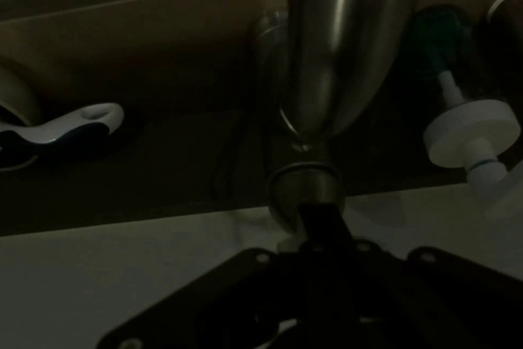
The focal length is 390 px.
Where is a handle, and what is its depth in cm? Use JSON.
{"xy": [77, 130], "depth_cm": 35.1}
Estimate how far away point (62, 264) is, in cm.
39.5
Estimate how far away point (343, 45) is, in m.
0.115
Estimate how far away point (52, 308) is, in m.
0.375
